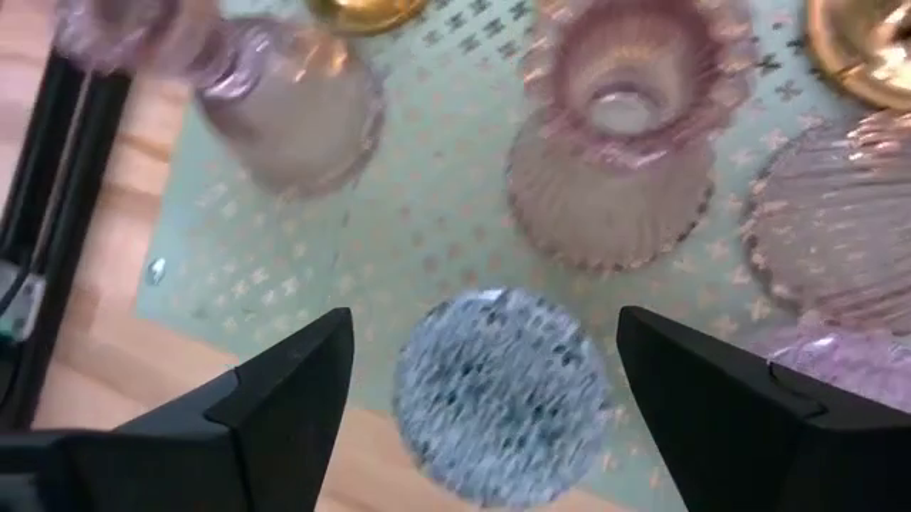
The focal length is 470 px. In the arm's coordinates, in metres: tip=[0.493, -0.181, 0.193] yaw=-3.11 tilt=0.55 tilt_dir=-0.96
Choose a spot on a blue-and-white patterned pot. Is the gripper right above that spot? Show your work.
Blue-and-white patterned pot: pixel (496, 394)
Going straight down, the gripper lands at: (515, 329)
Gap right in the picture ≈ -0.006 m
Gap up in the picture ≈ -0.019 m
Picture right, in the arm's axes = (cos(yaw), sin(yaw)) = (cos(-3.11), sin(-3.11)) = (-1.000, -0.032)
Picture up, in the arm's axes = (-sin(yaw), cos(yaw)) = (0.032, -1.000)
Move = gap right · picture right + gap up · picture up = -0.006 · (-1.000, -0.032) + (-0.019) · (0.032, -1.000) = (0.005, 0.019) m
New position = tip + move = (0.493, -0.181) + (0.005, 0.019) = (0.498, -0.162) m
Length of the move = √(0.005² + 0.019²) = 0.01965 m
Lined up (within 0.02 m)? 0.01965 < 0.02, so yes
